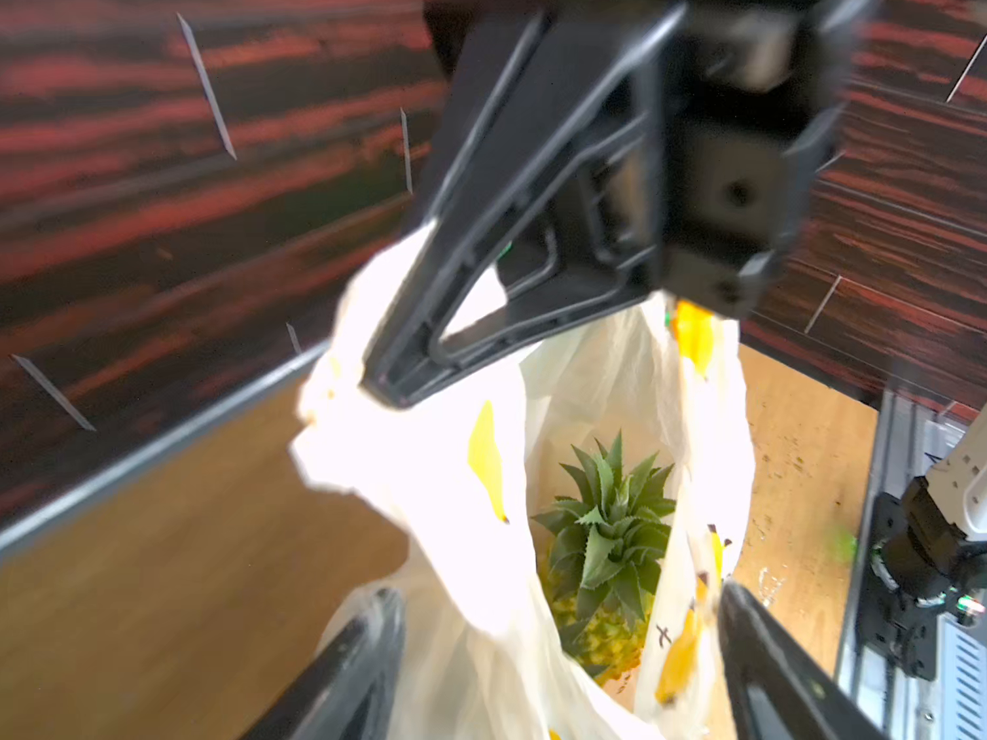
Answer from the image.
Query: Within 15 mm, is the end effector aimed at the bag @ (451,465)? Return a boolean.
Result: false
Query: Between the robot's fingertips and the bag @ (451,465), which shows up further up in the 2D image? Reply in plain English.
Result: In the 2D image, the bag @ (451,465) appears further up.
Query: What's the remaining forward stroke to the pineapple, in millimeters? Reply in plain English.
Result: Looks like 128 mm.
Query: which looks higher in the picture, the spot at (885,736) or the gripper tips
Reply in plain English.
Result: The gripper tips are higher in the picture.
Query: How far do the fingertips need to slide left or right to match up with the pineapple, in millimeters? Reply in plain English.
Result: I'd say 30 mm to the right.
